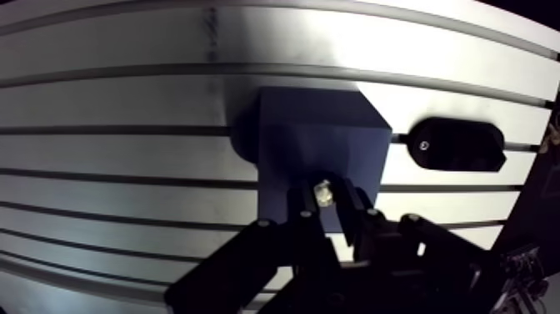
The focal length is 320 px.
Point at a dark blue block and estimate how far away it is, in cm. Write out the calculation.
Pixel: (323, 129)
Endpoints: (258, 154), (385, 157)
Size in the image = √((385 - 258)² + (157 - 154)²) = 127 px
Physical size ≈ 7.3 cm
Depth = focal length · physical size / size in the image = 320 · 7.3 / 127 = 18.4 cm
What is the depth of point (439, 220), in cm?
29.4
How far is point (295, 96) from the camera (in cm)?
20.9
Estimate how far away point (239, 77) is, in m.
0.224
